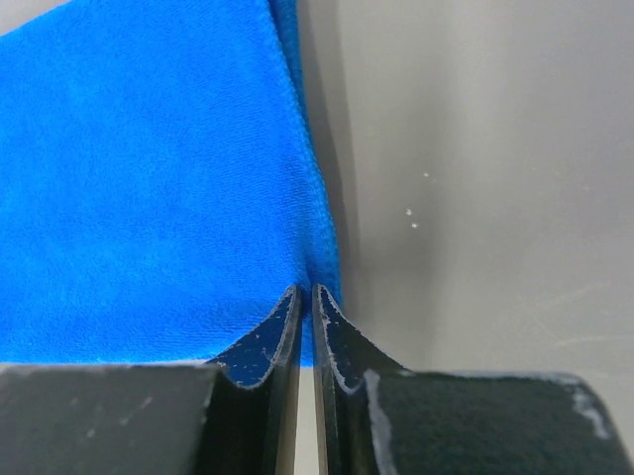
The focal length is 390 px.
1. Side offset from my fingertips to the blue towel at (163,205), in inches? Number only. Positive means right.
-2.5
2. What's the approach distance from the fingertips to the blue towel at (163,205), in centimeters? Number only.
4.2
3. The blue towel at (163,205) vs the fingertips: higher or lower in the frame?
higher
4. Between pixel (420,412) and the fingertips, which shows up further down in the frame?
pixel (420,412)
